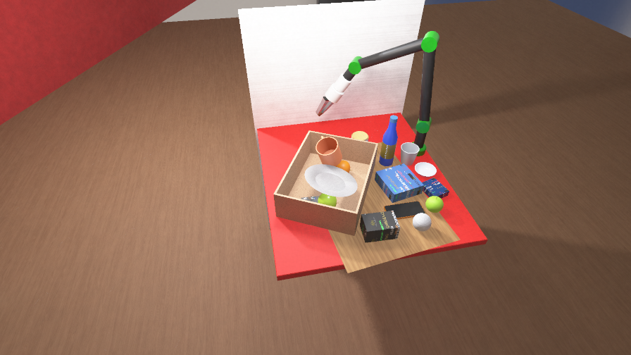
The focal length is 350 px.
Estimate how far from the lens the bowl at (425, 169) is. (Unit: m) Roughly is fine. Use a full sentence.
In this image, the depth of the bowl at (425, 169) is roughly 1.5m.
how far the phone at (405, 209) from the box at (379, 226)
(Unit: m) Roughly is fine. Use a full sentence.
The distance from the phone at (405, 209) to the box at (379, 226) is 0.2m.
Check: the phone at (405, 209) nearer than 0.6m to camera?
no
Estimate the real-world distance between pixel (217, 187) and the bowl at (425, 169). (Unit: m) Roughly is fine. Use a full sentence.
A straight line from pixel (217, 187) to the bowl at (425, 169) would be 1.6m long.
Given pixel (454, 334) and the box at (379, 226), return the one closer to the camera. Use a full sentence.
Weighing pixel (454, 334) against the box at (379, 226) for camera distance, the nearer is the box at (379, 226).
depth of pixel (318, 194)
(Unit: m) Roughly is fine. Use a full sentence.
From the lens, pixel (318, 194) is about 1.4m away.
